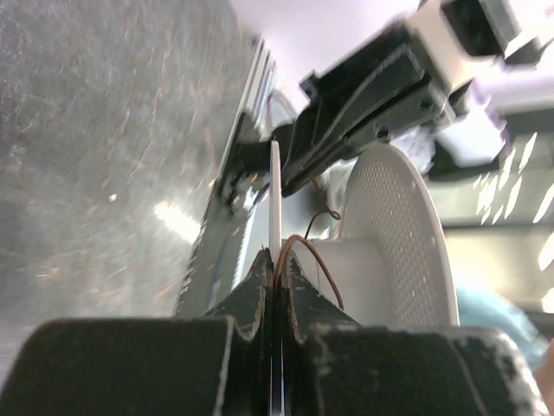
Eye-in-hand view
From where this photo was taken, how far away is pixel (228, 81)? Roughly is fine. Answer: 24 in.
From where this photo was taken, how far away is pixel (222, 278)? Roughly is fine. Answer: 21 in.
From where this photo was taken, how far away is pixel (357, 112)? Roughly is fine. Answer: 9 in.
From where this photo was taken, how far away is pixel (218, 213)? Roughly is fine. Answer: 22 in.
